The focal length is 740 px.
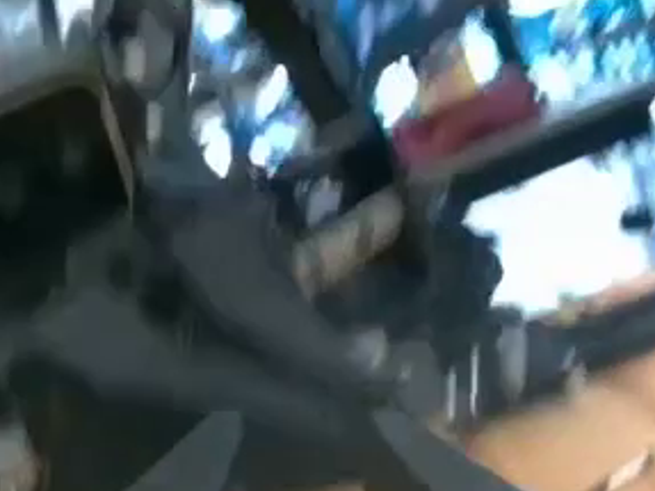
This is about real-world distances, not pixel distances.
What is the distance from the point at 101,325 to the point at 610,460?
0.374 m

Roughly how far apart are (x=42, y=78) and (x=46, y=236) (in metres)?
0.038

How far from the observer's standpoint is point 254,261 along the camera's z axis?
0.572 feet

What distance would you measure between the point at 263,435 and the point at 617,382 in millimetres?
465

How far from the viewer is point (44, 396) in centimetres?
14.3

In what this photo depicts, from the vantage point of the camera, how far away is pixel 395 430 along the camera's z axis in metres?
0.098

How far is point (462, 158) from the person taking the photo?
0.967 meters

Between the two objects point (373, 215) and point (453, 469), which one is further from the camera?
point (373, 215)

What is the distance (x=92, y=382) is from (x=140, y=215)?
0.190 ft

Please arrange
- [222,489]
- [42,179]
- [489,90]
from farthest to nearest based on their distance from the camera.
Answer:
[489,90] > [42,179] > [222,489]

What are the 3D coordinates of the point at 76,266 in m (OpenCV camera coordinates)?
(-0.062, 0.005, 0.176)

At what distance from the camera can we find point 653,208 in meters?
1.277

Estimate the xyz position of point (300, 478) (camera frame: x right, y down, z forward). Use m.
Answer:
(-0.005, 0.039, 0.121)

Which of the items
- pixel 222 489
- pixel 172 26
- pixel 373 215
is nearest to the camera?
pixel 222 489

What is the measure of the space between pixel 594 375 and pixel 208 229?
0.451 m

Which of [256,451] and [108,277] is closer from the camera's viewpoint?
[256,451]

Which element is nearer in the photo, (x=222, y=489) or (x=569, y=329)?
(x=222, y=489)

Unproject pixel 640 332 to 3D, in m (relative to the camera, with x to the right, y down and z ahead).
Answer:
(0.226, 0.065, 0.566)

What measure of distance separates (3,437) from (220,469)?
0.307 feet

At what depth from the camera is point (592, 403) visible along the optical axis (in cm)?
52.0

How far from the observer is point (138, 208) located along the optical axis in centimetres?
19.0

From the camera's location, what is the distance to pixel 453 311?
1.818 ft

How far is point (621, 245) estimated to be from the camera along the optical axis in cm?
126.8
